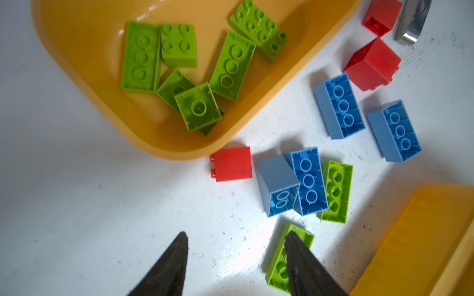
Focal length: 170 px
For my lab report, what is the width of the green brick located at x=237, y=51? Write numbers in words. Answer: Thirty-two millimetres
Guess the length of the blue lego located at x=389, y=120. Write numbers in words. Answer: Sixty-seven millimetres
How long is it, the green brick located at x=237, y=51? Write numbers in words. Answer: Sixty-three millimetres
